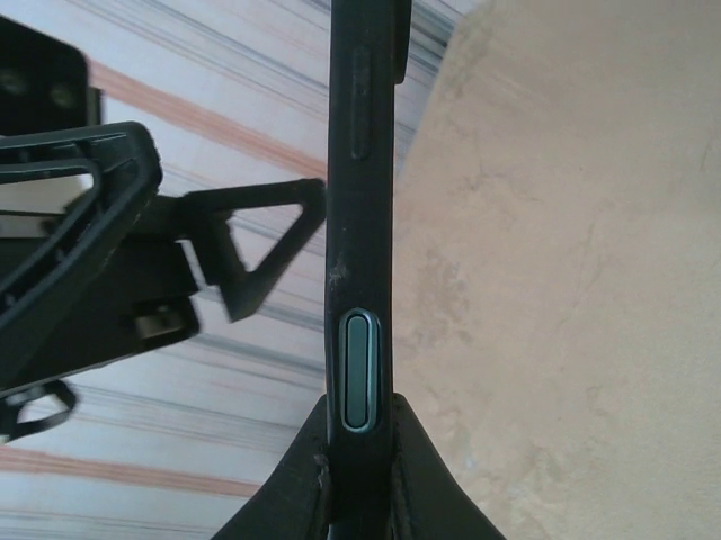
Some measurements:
Estimate depth: pixel (157,477). Measure in centimeters. Roughly is fine.
=> 67 cm
am i right that pixel (207,262) is further from camera than pixel (433,135)
Reply YES or NO.
=> NO
Check whether the distance from the camera to pixel (205,358) exceeds 32 cm. Reply YES or NO.
=> YES
Is pixel (662,401) or is pixel (537,226) the farther one from the camera?
=> Pixel (537,226)
Say the depth of pixel (644,269). Measure in centimeters. Roughly is fine.
=> 27 cm
Pixel (157,477) is how far from pixel (207,262) in centimeters? Roughly is fine.
=> 62 cm
How far off is pixel (433,135) from pixel (662,401) in centimeters? Roughly is fine.
=> 44 cm
